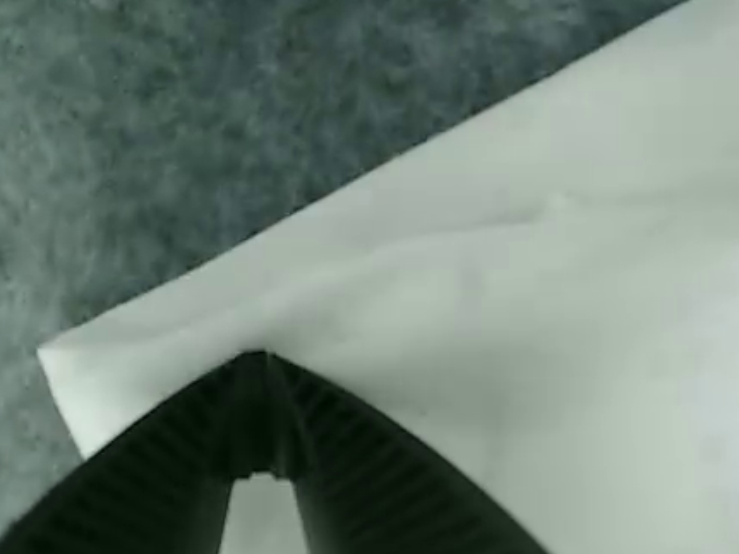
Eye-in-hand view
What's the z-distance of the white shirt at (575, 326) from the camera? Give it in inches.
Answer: Around 4.8 inches.
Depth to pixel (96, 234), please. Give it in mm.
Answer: Around 124 millimeters.
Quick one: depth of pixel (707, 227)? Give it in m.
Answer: Around 0.118 meters.
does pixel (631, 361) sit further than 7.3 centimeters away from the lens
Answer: Yes.
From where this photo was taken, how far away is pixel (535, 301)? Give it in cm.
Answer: Around 12.2 centimeters.
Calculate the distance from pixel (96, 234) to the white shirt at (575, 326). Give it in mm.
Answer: Around 78 millimeters.
